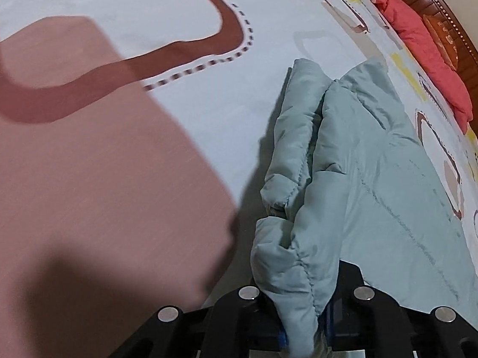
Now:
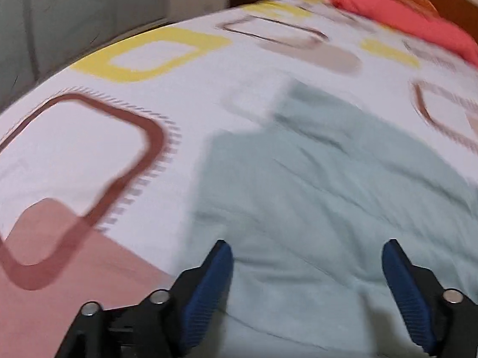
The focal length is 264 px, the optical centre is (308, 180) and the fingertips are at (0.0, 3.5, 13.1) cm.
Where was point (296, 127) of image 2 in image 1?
[356, 93]
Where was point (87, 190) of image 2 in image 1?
[141, 36]
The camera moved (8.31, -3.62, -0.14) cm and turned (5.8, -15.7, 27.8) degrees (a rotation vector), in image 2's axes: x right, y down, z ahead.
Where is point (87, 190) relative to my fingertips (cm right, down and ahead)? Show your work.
Match in image 1: (141, 36)
Lens distortion: too large to triangulate
Depth ≈ 15.7 cm
Right of the camera ≈ -18.0 cm
Down from the camera ≈ 0.8 cm
From the fingertips = (right, down, depth) − fingertips = (-18.0, 0.8, 15.7) − (0.0, 3.5, 13.1) = (-18.0, -2.7, 2.6) cm
Between the fingers? no
